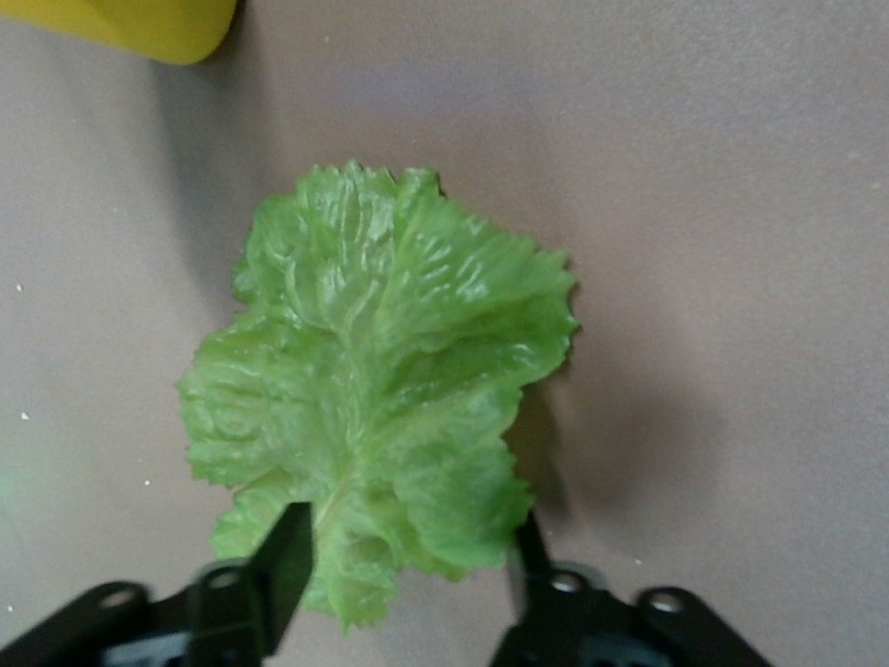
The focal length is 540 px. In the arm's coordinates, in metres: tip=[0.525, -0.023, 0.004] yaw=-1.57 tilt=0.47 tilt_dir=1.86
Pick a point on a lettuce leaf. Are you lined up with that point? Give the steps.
Lettuce leaf: pixel (382, 445)
Where the gripper would land: (412, 531)
Offset right in the image ≈ -0.002 m
Offset up in the image ≈ 0.033 m
Image right, in the arm's axes = (cos(yaw), sin(yaw)) = (cos(-1.57), sin(-1.57)) = (0.001, -1.000)
Image up, in the arm's axes = (-sin(yaw), cos(yaw)) = (1.000, 0.001)
Move = offset right × image right + offset up × image up = -0.002 × (0.001, -1.000) + 0.033 × (1.000, 0.001) = (0.033, 0.002) m
Target = tip + move = (0.525, -0.023) + (0.033, 0.002) = (0.558, -0.021) m
Distance to move = √(0.033² + 0.002²) = 0.033 m
Lined up (within 0.02 m)? 0.033 ≥ 0.02, so no
